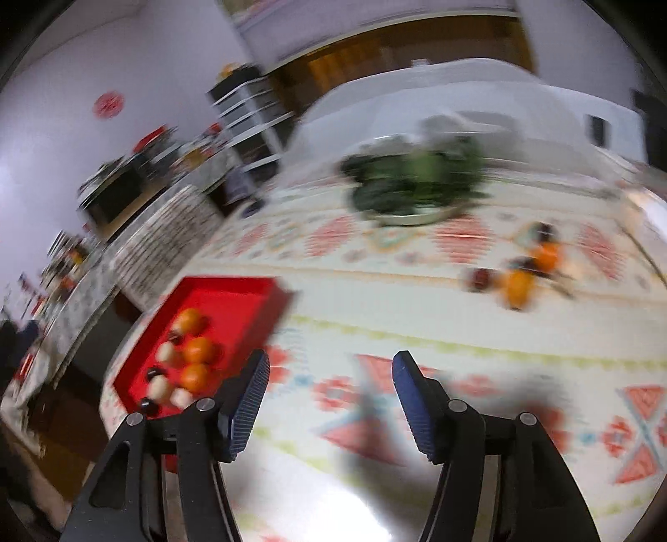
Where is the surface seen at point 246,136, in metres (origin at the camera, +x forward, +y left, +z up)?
(1.300, 0.504, 0.920)

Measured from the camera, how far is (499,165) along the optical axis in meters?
0.295

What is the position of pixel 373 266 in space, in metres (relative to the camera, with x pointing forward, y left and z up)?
(0.284, -0.049, 0.024)

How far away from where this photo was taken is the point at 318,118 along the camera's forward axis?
45.7 cm

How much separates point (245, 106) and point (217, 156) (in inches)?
15.12

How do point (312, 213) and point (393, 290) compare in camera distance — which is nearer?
point (393, 290)

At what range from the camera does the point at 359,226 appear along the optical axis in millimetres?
352

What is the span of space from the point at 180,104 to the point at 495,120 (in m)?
2.244

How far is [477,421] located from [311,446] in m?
0.147

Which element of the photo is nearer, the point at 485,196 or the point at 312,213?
the point at 485,196

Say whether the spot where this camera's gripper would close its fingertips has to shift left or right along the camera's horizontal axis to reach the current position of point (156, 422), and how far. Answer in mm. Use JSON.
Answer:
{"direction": "left", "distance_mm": 62}

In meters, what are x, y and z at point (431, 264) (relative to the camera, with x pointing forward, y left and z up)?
(0.253, -0.106, 0.024)

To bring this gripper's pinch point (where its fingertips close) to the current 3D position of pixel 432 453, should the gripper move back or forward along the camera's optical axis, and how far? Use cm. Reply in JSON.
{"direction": "back", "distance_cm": 6.7}

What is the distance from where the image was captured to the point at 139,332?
410 mm

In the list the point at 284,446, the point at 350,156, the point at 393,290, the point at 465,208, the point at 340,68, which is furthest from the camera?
the point at 340,68

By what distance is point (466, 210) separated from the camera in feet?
0.952

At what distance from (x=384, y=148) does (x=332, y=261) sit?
0.325 m

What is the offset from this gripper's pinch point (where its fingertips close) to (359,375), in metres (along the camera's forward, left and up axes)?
(0.071, -0.024, -0.035)

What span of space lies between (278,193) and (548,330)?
0.550m

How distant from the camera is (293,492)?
14.6cm

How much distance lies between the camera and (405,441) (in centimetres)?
14.9

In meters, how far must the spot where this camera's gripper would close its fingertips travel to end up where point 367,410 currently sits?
0.078

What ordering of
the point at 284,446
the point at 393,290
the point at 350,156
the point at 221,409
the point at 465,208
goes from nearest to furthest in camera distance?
the point at 221,409 → the point at 284,446 → the point at 393,290 → the point at 465,208 → the point at 350,156

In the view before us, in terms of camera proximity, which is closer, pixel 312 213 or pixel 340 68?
pixel 312 213

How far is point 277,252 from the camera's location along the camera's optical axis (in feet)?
1.261

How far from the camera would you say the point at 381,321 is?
229mm

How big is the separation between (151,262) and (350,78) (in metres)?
1.442
